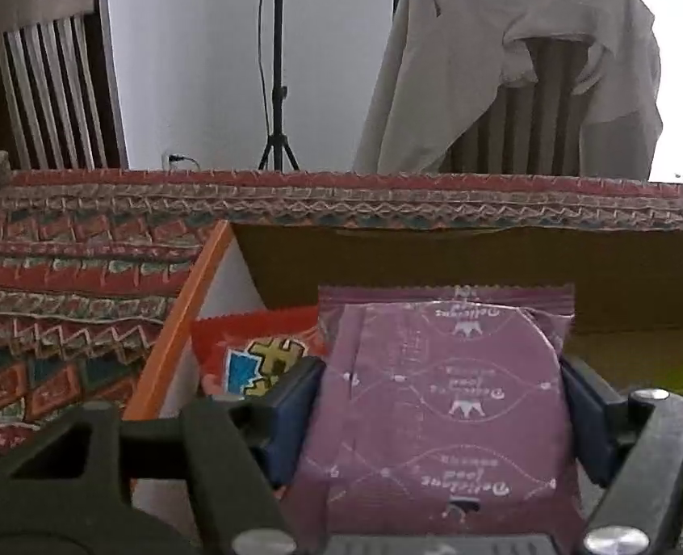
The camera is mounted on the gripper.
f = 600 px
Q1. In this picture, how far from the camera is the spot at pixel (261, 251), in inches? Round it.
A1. 12 inches

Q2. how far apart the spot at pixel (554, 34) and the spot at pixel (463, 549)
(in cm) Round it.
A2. 111 centimeters

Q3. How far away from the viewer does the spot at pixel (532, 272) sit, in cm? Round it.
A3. 32 centimeters

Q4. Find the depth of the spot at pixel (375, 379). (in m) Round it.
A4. 0.13 meters

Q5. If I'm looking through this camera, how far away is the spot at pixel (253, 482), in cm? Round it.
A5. 8 centimeters

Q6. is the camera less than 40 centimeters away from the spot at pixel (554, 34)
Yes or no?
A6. no

